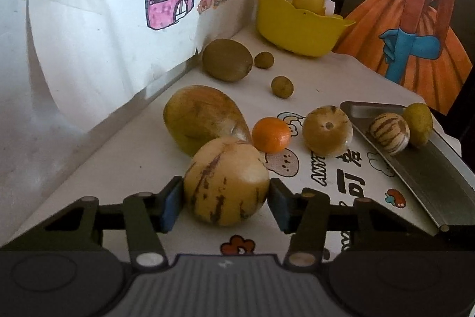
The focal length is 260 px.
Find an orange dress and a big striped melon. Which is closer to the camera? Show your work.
Orange dress: at (403, 6), depth: about 64.7 cm
Big striped melon: at (226, 177), depth: about 12.9 cm
Compare the depths: 12.9 < 64.7
Closer: big striped melon
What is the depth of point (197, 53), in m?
0.312
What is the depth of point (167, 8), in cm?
19.9
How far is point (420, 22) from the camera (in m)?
0.649
